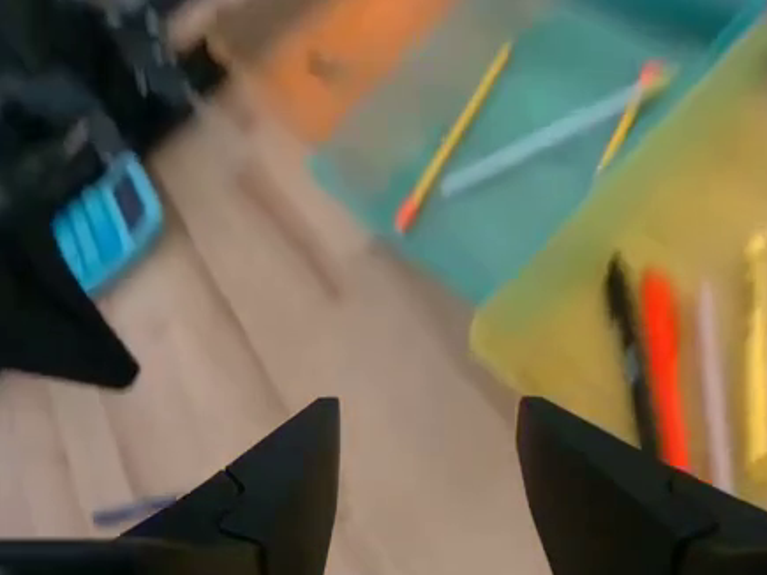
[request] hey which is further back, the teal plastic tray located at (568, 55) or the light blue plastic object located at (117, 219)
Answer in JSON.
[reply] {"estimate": "light blue plastic object"}
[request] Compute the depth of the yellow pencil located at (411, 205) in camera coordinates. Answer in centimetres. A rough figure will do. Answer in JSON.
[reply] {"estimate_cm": 44}
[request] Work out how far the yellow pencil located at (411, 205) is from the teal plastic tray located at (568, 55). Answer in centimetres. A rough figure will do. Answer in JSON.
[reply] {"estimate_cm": 17}
